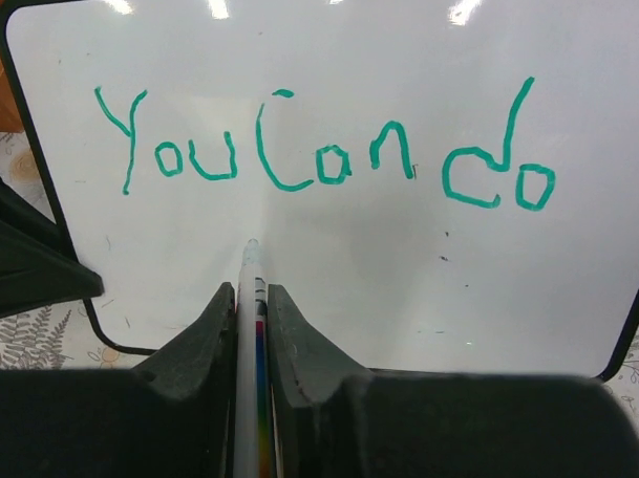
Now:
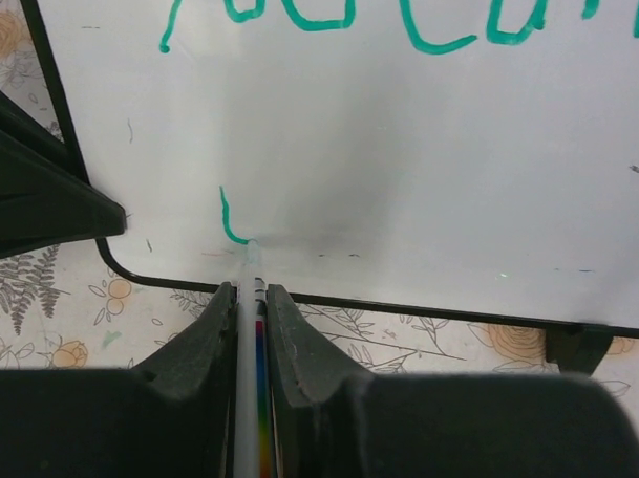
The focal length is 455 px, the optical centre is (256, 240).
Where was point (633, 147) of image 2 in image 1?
[434, 247]
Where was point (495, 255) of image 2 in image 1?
[370, 324]
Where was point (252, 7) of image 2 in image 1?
[175, 168]
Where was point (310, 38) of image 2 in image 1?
[212, 185]
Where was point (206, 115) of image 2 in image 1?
[156, 232]
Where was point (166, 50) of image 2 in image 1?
[127, 193]
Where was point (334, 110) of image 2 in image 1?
[236, 227]
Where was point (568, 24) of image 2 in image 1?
[365, 175]
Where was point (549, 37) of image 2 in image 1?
[356, 182]
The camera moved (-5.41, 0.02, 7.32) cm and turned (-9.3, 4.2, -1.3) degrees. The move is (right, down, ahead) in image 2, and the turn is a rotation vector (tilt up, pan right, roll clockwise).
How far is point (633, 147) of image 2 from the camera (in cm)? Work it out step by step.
Same point in image 1: (434, 247)
Lens distortion: small
With the camera's turn undone = (434, 247) rotated by (9.3, -4.2, 1.3) degrees = (399, 177)
Disparity in x = 399 - 633 = -234 px
Pixels from centre = 399 - 256 = 143 px
Depth = (focal length * move right - pixels from centre * move ahead) / disparity = (455 * (-5.41) - 143 * 7.32) / (-234) = (-2461.55 - 1046.76) / (-234) = -3508.31 / (-234) = 15.0 cm
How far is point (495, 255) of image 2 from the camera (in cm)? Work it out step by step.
Same point in image 1: (370, 324)
Lens distortion: small
With the camera's turn undone = (370, 324) rotated by (9.3, -4.2, 1.3) degrees = (332, 251)
Disparity in x = 332 - 495 = -163 px
Pixels from centre = 332 - 256 = 76 px
Depth = (focal length * move right - pixels from centre * move ahead) / disparity = (455 * (-5.41) - 76 * 7.32) / (-163) = (-2461.55 - 556.32) / (-163) = -3017.87 / (-163) = 18.5 cm
